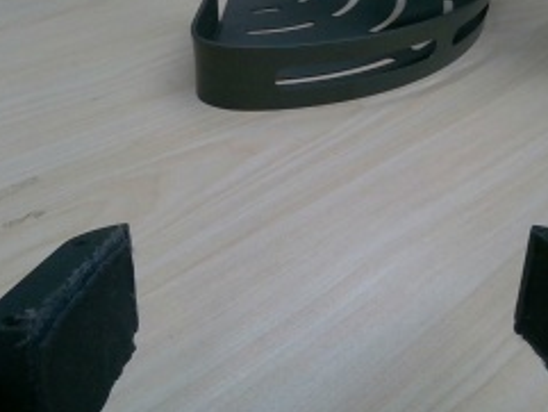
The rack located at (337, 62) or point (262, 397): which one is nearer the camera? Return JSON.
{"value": "point (262, 397)"}
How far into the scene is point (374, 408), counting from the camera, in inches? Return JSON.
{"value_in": 6.6}
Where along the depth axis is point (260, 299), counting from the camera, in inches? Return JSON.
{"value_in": 7.9}
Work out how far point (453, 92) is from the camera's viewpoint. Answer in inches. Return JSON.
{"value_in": 12.6}
